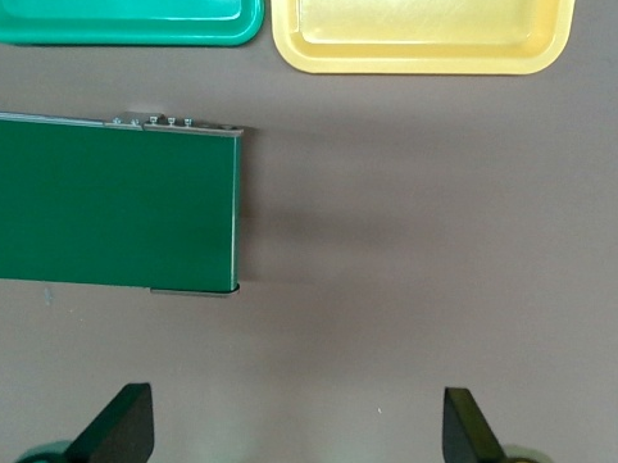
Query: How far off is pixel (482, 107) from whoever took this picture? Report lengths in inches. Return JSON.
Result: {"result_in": 18.7}
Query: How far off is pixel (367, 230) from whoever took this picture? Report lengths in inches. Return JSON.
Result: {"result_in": 20.7}
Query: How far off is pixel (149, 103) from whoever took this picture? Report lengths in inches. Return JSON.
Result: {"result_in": 18.9}
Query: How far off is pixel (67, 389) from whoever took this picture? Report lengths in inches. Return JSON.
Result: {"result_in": 24.0}
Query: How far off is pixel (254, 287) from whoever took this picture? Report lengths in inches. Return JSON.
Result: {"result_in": 21.8}
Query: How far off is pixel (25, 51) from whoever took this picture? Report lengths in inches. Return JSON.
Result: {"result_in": 18.2}
